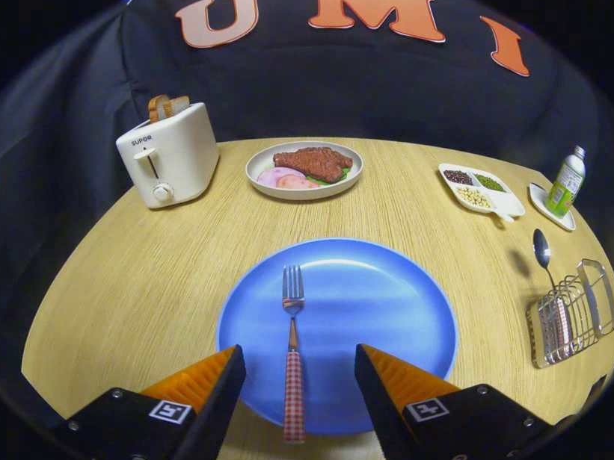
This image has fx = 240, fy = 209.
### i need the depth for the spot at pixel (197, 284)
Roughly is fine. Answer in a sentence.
The spot at pixel (197, 284) sits about 25cm away.

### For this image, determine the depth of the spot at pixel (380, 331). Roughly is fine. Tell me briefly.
Roughly 19cm.

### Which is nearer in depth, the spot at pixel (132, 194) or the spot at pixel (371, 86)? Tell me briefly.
the spot at pixel (132, 194)

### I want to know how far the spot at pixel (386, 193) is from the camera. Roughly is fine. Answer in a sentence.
It's roughly 37cm from the lens.

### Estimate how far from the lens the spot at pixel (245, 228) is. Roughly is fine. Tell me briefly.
About 31cm.

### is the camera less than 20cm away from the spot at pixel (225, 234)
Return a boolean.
false

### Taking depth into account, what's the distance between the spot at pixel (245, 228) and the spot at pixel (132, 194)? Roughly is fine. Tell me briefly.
Estimated: 33cm.

